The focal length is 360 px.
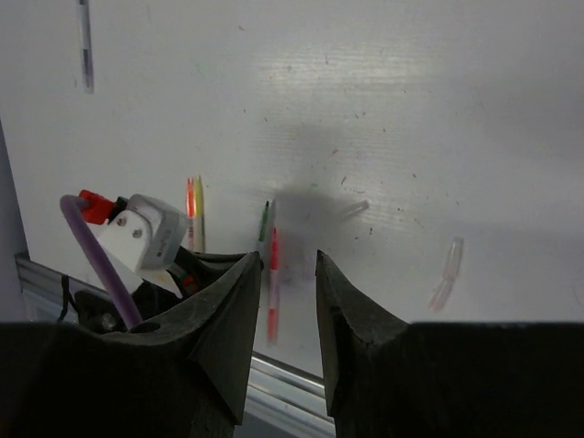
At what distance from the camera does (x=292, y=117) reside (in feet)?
1.110

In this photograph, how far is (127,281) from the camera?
53.0cm

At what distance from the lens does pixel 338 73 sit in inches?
12.05

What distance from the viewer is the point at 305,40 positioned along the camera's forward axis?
31.3 centimetres

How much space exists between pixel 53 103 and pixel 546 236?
61.6 centimetres

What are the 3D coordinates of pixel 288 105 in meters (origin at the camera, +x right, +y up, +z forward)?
(-0.003, 0.106, 0.337)

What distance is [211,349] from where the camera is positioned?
78mm

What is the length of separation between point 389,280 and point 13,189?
2.278ft

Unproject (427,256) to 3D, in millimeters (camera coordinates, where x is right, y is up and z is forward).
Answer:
(116, -32, 308)

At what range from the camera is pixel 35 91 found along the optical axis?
535 millimetres

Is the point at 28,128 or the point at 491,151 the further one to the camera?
the point at 28,128

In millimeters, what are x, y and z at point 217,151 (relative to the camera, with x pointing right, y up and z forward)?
(-80, 73, 392)

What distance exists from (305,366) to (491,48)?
1.153 feet

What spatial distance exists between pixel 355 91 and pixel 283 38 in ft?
0.277

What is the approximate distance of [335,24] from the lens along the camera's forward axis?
297 mm

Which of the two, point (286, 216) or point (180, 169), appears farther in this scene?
point (180, 169)

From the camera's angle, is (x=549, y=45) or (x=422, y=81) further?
(x=422, y=81)

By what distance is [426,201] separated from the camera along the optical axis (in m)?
0.296

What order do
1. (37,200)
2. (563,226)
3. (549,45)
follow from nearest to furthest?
1. (549,45)
2. (563,226)
3. (37,200)

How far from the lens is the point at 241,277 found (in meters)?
0.114

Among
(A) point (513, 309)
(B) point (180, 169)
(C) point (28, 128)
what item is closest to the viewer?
(A) point (513, 309)

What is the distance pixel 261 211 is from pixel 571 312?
0.280 metres

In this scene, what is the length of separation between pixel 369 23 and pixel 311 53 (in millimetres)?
55
